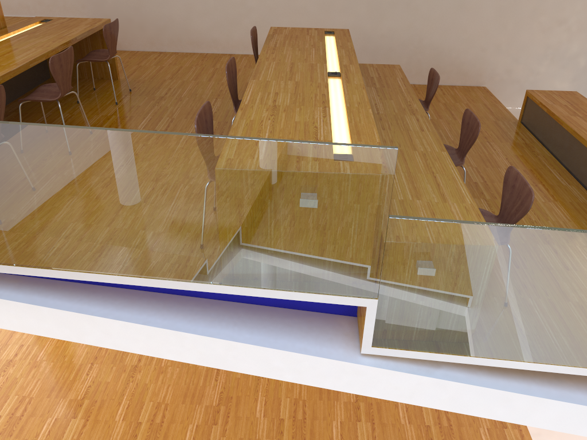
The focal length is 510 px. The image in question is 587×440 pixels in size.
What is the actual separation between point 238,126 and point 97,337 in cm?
135

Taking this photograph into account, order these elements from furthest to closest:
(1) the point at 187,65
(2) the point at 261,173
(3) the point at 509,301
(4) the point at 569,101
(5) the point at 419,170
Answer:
(1) the point at 187,65
(4) the point at 569,101
(5) the point at 419,170
(3) the point at 509,301
(2) the point at 261,173

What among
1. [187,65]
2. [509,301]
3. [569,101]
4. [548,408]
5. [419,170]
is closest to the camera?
[509,301]

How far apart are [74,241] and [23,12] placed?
5.23m

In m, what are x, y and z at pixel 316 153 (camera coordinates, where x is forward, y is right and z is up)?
(2.07, 0.09, 0.27)

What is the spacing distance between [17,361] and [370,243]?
198 inches

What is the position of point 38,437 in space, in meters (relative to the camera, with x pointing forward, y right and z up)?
(4.86, -2.44, -2.08)

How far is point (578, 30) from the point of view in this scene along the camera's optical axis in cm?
618

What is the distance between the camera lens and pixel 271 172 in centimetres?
213

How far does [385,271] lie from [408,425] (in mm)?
3171

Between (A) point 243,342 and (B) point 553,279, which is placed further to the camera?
(A) point 243,342

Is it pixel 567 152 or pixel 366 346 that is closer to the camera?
pixel 366 346

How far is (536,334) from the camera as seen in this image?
2.42 meters

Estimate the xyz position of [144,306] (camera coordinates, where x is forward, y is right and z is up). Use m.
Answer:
(2.73, -0.80, -0.47)

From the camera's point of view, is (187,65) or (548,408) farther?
(187,65)

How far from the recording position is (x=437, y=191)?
108 inches

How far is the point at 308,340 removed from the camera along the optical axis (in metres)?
2.67

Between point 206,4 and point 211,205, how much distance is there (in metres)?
4.73

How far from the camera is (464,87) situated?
6.48m

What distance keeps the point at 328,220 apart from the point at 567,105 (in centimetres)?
383

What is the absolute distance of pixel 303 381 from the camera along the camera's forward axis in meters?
2.68

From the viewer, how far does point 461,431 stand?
4841mm

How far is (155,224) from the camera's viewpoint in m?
2.34
